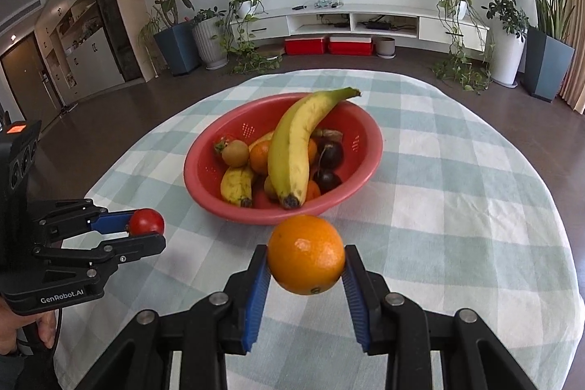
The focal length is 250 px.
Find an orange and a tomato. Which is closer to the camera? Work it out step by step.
Orange: pixel (305, 247), depth: about 10.1 cm
Tomato: pixel (145, 221), depth: about 16.8 cm
Comparison: 10.1 < 16.8
Answer: orange
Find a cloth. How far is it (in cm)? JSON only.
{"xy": [455, 217], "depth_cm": 21.4}
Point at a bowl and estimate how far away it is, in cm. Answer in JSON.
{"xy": [253, 119], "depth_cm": 30.4}
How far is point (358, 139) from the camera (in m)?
0.257
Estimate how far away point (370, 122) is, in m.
0.241
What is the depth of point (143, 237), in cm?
15.6
